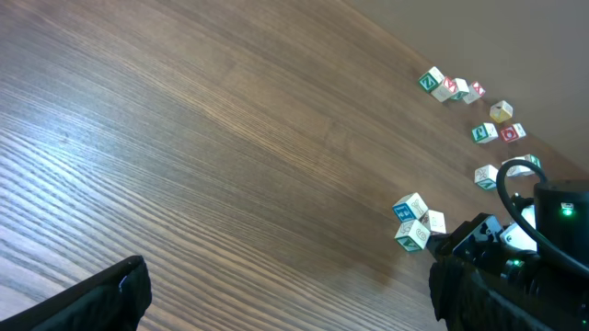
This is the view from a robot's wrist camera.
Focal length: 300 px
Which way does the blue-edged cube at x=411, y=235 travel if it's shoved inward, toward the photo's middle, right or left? Left.
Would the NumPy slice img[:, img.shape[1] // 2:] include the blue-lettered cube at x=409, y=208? Yes.
